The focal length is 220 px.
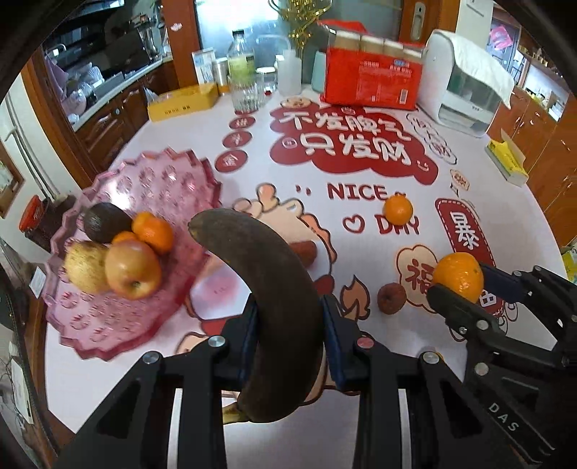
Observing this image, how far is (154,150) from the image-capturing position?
14.61 inches

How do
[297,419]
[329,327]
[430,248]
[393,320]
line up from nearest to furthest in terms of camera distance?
[329,327] < [297,419] < [393,320] < [430,248]

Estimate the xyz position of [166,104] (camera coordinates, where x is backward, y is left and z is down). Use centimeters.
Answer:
(-42.0, 30.6, -35.6)

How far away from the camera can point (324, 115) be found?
421 millimetres

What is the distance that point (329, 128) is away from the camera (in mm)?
390

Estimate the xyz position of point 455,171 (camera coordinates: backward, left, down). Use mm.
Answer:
(-340, -346, -150)

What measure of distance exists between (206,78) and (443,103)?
2.179ft

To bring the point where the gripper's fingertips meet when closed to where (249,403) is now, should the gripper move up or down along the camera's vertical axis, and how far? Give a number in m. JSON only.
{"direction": "down", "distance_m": 0.056}

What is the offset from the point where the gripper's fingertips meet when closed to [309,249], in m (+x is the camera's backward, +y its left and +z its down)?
(-0.096, -0.023, -0.030)

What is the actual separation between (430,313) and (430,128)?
19.08 inches

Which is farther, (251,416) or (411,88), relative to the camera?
(411,88)

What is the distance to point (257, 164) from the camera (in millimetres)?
328

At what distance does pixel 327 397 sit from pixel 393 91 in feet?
2.069

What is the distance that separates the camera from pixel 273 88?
1.614ft

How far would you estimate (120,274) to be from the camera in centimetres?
16.7

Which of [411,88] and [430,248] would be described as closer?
[430,248]

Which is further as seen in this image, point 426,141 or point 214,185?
point 426,141

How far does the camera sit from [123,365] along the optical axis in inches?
6.84

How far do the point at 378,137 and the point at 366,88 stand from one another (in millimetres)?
158

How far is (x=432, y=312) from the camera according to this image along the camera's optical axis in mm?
207

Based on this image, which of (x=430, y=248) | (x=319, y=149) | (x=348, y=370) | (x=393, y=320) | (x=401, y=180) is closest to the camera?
(x=348, y=370)

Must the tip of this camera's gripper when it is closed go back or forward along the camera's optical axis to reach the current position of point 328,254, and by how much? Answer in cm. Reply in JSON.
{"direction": "forward", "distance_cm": 11.6}

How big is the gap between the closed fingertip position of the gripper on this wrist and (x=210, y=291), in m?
0.125

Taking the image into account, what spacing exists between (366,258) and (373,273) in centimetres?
2.0

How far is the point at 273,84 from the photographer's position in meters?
0.486

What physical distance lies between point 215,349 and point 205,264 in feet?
0.344

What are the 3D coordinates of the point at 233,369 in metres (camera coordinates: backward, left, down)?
(-0.067, 0.018, 0.043)
